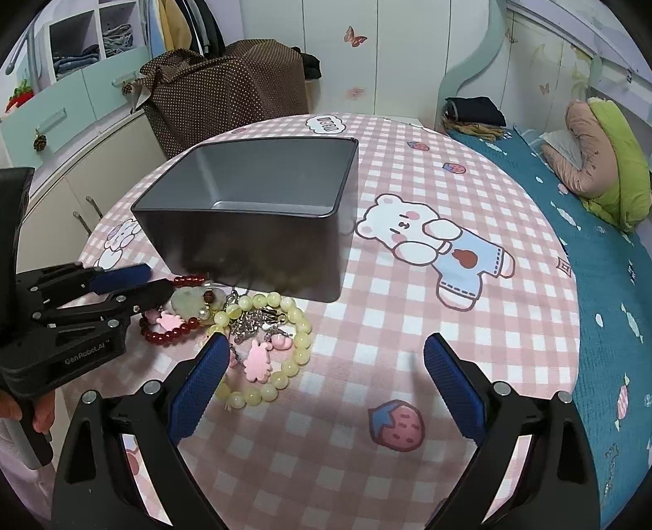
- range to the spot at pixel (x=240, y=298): 15.3 centimeters
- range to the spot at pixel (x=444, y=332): 14.0 centimeters
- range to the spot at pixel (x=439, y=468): 8.8 centimeters
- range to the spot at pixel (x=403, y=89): 115.8 centimeters
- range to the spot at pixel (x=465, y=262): 17.3 centimeters
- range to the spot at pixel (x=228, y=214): 12.0 centimeters
